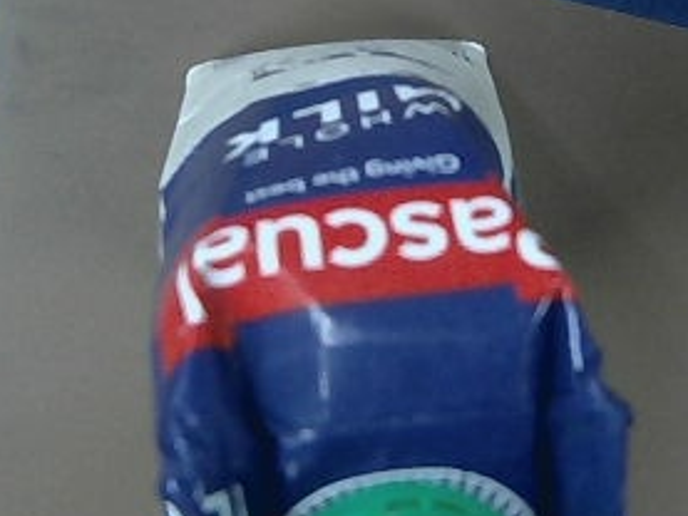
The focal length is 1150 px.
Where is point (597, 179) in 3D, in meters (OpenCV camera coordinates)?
(0.065, -0.020, 0.294)

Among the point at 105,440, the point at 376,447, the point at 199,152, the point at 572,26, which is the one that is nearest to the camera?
the point at 376,447

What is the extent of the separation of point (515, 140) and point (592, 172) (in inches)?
0.87

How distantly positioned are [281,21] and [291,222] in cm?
15.5

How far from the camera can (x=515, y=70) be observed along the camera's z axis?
11.14 inches

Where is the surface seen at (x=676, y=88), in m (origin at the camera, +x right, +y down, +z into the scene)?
(0.084, -0.043, 0.286)

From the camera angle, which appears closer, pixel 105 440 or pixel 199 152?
pixel 199 152

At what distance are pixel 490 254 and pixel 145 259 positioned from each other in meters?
0.184

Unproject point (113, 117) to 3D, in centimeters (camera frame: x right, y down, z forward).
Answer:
(-5.7, -3.5, 28.5)

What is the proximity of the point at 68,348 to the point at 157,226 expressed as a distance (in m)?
0.042

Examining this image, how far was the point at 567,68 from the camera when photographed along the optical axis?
0.929 ft

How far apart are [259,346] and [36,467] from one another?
215mm

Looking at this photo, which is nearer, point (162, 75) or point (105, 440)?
point (162, 75)

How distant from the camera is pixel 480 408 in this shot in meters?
0.123

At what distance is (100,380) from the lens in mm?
312

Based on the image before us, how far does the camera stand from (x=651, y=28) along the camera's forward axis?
0.280 metres

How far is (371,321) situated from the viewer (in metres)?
0.124

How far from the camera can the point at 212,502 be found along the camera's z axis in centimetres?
11.6

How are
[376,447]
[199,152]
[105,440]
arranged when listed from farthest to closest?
[105,440] → [199,152] → [376,447]

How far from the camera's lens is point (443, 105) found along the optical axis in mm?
154

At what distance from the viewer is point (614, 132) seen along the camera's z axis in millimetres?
290
